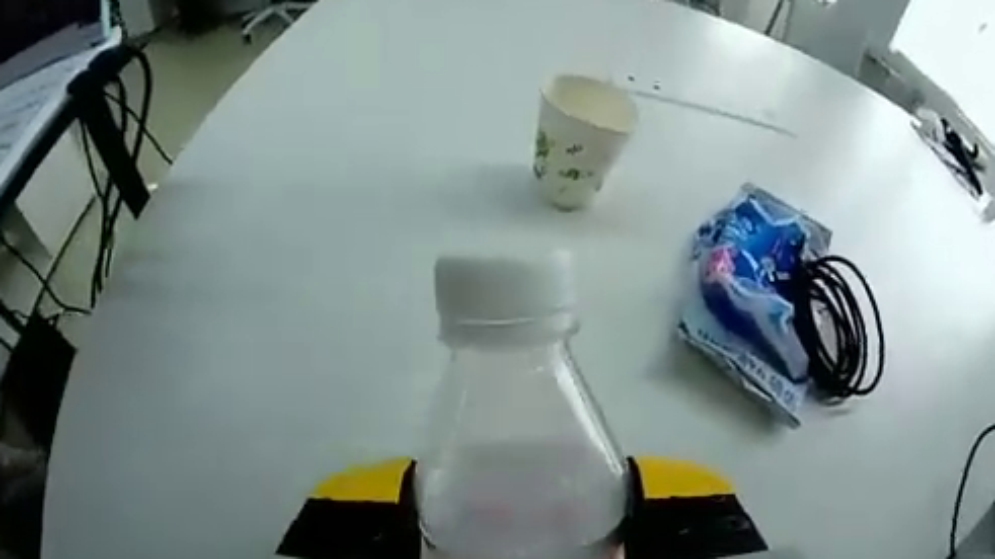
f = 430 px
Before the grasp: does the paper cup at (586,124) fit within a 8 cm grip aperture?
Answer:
yes
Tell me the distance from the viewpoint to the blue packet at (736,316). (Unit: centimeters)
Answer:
25.2
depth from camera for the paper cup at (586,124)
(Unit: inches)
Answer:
9.9
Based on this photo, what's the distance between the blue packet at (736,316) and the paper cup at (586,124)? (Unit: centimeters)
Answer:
15.6
